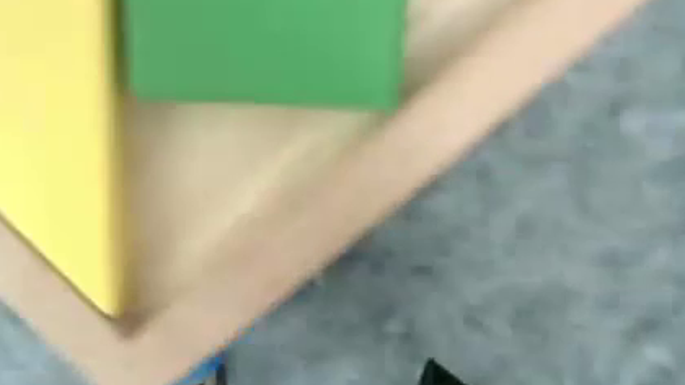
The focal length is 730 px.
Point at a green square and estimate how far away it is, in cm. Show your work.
Location: (261, 2)
Opposite edges: (123, 4), (405, 4)
Apparent size = 405 - 123 = 282 px
Actual size ≈ 3.6 cm
Distance from the camera = focal length · actual size / apparent size = 730 · 3.6 / 282 = 9.3 cm
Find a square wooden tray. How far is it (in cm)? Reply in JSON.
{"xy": [247, 194], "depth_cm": 11.3}
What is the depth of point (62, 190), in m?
0.106
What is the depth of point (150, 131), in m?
0.110
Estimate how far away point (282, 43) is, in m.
0.098
